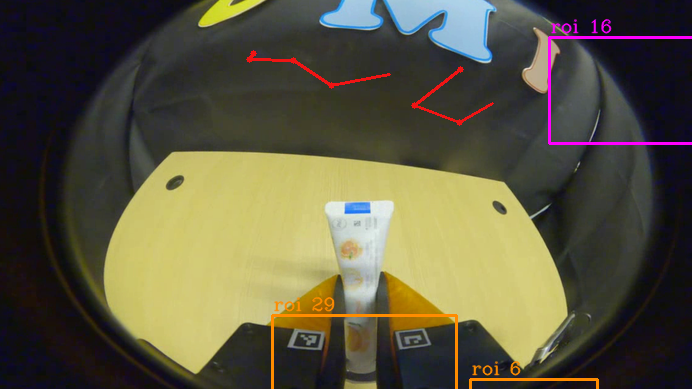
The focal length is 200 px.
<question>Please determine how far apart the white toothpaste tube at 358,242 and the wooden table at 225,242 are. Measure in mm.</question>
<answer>around 302 mm</answer>
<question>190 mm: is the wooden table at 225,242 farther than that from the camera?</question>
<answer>yes</answer>
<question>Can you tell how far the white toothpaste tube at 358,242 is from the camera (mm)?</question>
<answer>around 115 mm</answer>
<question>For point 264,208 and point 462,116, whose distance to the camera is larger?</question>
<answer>point 462,116</answer>
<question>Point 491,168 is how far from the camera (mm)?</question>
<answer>around 549 mm</answer>
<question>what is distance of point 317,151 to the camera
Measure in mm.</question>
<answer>around 548 mm</answer>
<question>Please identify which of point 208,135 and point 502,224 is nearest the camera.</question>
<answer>point 502,224</answer>
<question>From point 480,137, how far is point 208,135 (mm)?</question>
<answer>around 874 mm</answer>
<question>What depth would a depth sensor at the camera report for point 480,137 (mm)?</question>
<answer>around 472 mm</answer>
